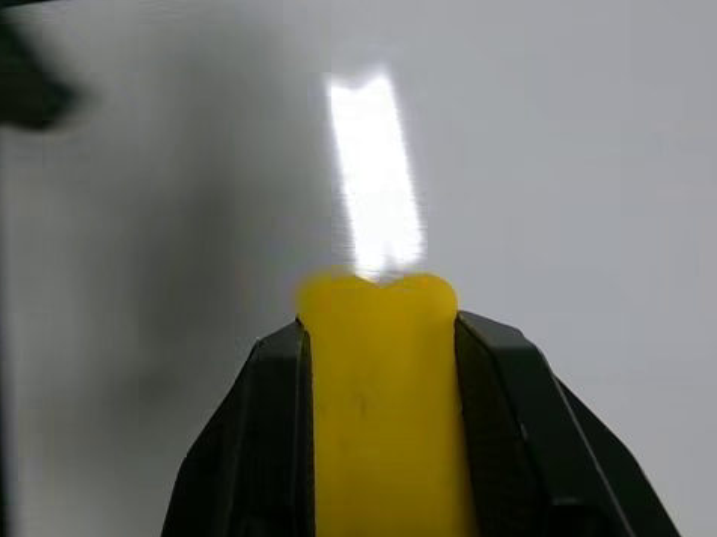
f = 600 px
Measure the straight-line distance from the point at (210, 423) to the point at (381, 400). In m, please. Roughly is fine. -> 0.03 m.
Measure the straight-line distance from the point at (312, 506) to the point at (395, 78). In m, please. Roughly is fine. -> 0.09 m.
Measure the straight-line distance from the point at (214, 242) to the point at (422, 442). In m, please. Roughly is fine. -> 0.06 m.
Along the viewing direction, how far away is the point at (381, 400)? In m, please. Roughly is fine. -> 0.09 m.
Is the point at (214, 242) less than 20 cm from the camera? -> Yes.
